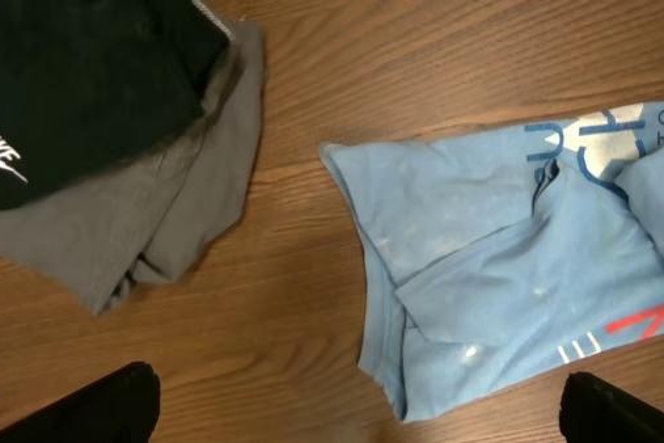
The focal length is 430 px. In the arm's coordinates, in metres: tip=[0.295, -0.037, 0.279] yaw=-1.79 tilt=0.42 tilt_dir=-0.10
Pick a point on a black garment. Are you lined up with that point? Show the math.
Black garment: at (75, 76)
Spot straight below the gripper: (379, 262)
Gap right in the image ≈ -0.182 m
Gap up in the image ≈ 0.122 m
Image right, in the arm's axes = (cos(yaw), sin(yaw)) = (cos(-1.79), sin(-1.79)) = (-0.217, -0.976)
Image up, in the arm's axes = (-sin(yaw), cos(yaw)) = (0.976, -0.217)
Move = gap right × image right + gap up × image up = -0.182 × (-0.217, -0.976) + 0.122 × (0.976, -0.217) = (0.159, 0.151) m
New position = tip + move = (0.295, -0.037) + (0.159, 0.151) = (0.454, 0.114) m
Length of the move = √(0.159² + 0.151²) = 0.219 m
Lined up (within 0.02 m)? 0.219 ≥ 0.02, so no
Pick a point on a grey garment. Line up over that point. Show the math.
Grey garment: at (121, 230)
Spot straight below the gripper: (379, 262)
Gap right in the image ≈ -0.186 m
Gap up in the image ≈ 0.029 m
Image right, in the arm's axes = (cos(yaw), sin(yaw)) = (cos(-1.79), sin(-1.79)) = (-0.217, -0.976)
Image up, in the arm's axes = (-sin(yaw), cos(yaw)) = (0.976, -0.217)
Move = gap right × image right + gap up × image up = -0.186 × (-0.217, -0.976) + 0.029 × (0.976, -0.217) = (0.069, 0.175) m
New position = tip + move = (0.295, -0.037) + (0.069, 0.175) = (0.364, 0.138) m
Length of the move = √(0.069² + 0.175²) = 0.188 m
Already lined up (within 0.02 m)? 0.188 ≥ 0.02, so no
